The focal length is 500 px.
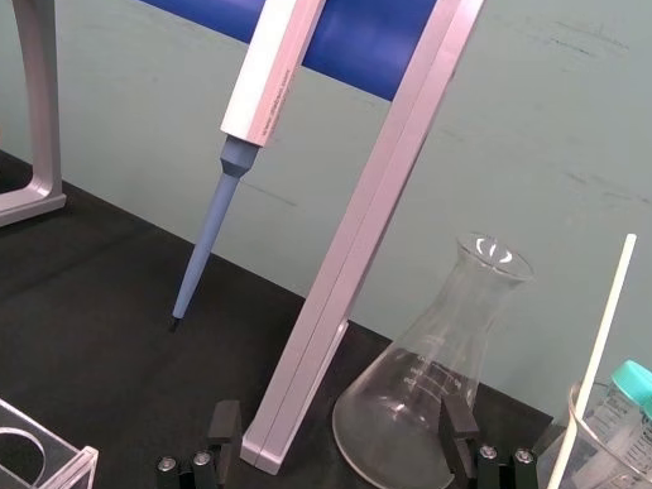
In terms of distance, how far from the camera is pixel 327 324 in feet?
0.843

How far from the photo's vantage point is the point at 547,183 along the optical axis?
1.971 ft

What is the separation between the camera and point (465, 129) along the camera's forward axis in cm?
60.9

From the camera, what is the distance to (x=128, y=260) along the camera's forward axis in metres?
0.410

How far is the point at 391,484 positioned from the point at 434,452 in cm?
3.4

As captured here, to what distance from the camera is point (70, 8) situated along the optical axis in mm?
721

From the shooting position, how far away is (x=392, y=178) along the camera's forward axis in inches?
9.65

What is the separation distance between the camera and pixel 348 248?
0.252 m

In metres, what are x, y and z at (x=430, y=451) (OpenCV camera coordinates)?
(0.057, 0.113, 0.272)

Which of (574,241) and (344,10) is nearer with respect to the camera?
(344,10)

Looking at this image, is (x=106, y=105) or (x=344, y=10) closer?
(x=344, y=10)

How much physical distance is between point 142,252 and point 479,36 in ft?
1.445

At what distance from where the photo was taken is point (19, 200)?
0.401 m

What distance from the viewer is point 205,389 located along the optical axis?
319mm

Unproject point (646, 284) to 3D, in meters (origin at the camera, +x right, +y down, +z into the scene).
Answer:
(0.383, 0.048, 0.603)

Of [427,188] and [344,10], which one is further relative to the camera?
[427,188]

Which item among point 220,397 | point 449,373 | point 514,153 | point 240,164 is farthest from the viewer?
point 514,153

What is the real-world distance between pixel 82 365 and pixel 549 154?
535 mm

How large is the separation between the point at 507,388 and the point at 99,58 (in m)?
0.767

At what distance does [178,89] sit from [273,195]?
20.5 cm

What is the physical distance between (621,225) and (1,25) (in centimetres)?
94.4

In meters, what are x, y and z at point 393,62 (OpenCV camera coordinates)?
(0.033, -0.090, 0.247)

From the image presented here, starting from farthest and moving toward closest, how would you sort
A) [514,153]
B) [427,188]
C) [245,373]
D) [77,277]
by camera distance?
[427,188] > [514,153] > [77,277] > [245,373]
